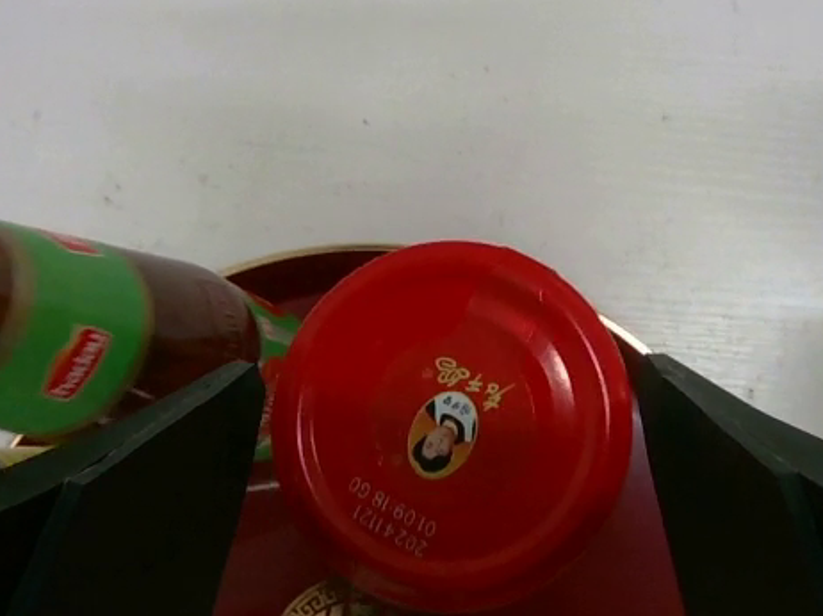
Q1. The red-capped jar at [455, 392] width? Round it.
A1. The red-capped jar at [455, 392] measures 6cm across.

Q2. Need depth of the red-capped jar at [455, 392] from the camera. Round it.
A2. In camera coordinates, the red-capped jar at [455, 392] has a depth of 13cm.

